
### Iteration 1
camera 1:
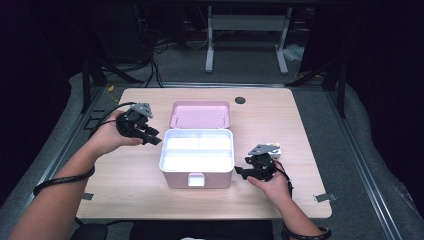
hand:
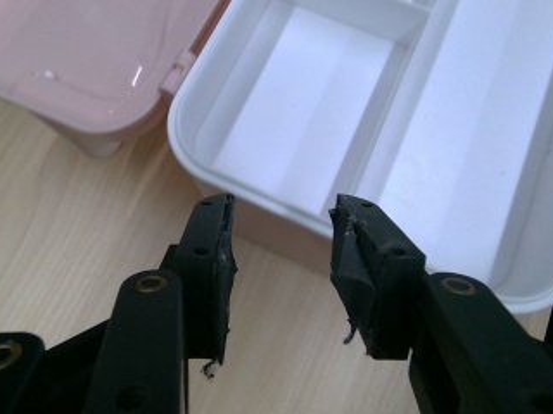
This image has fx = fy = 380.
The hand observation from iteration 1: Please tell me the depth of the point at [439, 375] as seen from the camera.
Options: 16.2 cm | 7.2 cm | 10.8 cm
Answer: 7.2 cm
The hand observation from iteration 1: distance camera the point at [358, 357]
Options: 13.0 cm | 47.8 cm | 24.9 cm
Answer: 24.9 cm

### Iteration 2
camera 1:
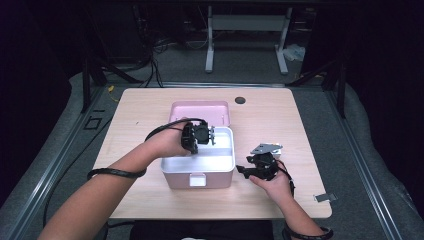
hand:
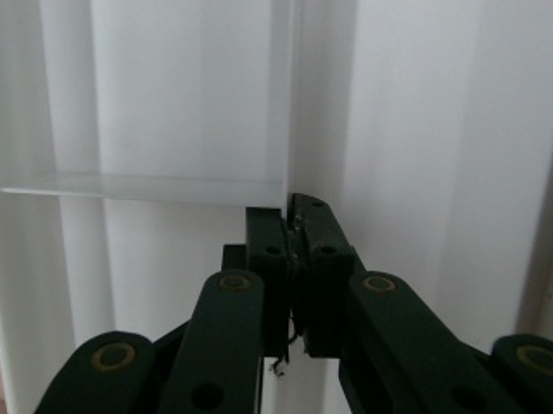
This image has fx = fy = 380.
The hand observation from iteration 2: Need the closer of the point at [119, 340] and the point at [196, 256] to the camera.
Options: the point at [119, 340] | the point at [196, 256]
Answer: the point at [119, 340]

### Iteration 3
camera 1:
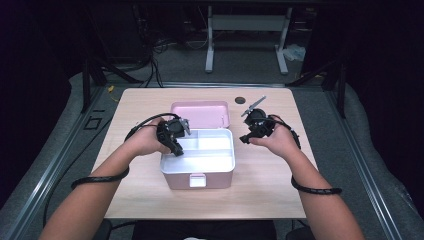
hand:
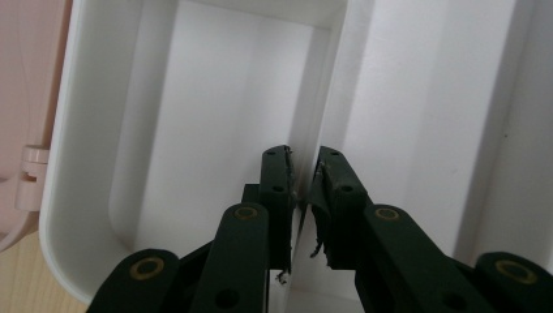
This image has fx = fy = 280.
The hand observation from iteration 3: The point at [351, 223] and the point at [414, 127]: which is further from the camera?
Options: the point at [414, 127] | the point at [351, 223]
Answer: the point at [414, 127]
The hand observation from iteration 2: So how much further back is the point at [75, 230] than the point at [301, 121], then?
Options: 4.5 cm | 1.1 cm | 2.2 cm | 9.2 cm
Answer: 2.2 cm
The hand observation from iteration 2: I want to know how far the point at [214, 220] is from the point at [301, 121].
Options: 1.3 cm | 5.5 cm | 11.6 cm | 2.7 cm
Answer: 5.5 cm
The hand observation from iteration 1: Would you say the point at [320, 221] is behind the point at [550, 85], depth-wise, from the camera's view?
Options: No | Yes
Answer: No
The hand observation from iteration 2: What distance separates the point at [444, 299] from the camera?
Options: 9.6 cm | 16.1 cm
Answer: 16.1 cm
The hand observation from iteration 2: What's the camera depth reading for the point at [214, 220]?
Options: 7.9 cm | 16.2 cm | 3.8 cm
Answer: 16.2 cm
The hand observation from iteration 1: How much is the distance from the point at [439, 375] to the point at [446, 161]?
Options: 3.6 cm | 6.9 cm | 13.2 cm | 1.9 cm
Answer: 13.2 cm
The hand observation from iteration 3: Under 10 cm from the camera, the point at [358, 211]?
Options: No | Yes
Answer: Yes
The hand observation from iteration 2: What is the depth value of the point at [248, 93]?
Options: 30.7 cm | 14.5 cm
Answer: 14.5 cm
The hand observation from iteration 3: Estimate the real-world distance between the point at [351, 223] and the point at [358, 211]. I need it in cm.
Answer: 0.4 cm
